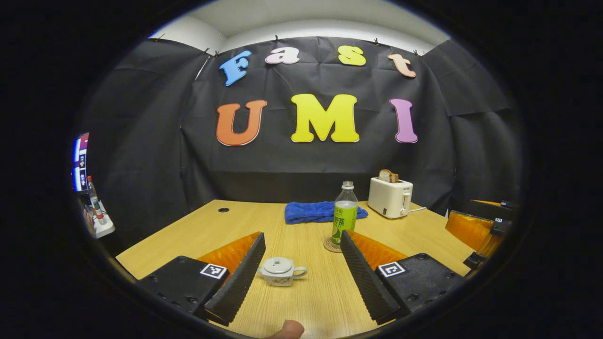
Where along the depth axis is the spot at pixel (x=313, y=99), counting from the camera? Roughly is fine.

The depth is 70 centimetres.

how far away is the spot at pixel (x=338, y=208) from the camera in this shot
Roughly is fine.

It's 34 centimetres away.

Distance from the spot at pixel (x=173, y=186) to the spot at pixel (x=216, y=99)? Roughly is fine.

Just about 67 centimetres.

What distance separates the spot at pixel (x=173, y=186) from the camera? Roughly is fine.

It's about 66 centimetres away.

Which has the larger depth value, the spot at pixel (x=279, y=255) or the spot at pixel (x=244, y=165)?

I think the spot at pixel (x=244, y=165).

